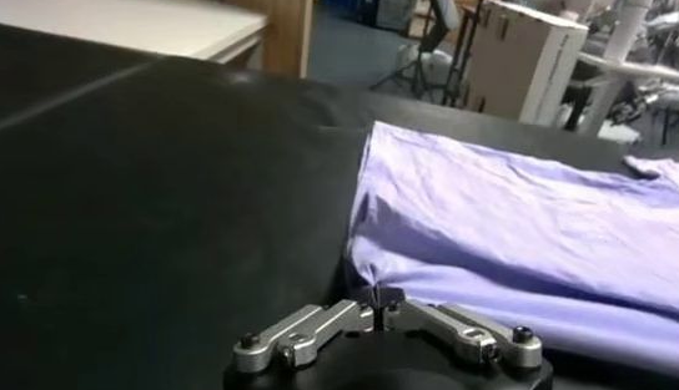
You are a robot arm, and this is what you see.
Input: Is the point at (317, 49) farther from the camera than the point at (268, 224)?
(a) No
(b) Yes
Output: (b)
Input: Report the depth value at the point at (35, 201). A rough figure will do.
Output: 1 foot
Input: From the camera's point of view, is the point at (605, 19) or the point at (285, 19) farther away?
(a) the point at (285, 19)
(b) the point at (605, 19)
Output: (b)
Input: Is the point at (672, 1) less than 3.9 feet from the camera?
(a) No
(b) Yes
Output: (a)
Input: What distance is the point at (591, 0) from the camera at?
(a) 7 feet
(b) 10 feet
Output: (a)
Input: Measure how far the point at (285, 19) and the point at (672, 1) are from each other.
(a) 32 feet
(b) 13 feet
(c) 21 feet
(d) 9 feet
Output: (d)
Input: Judging from the image, how far is the point at (268, 224) from the point at (605, 19)?
(a) 11 feet
(b) 19 feet
Output: (a)
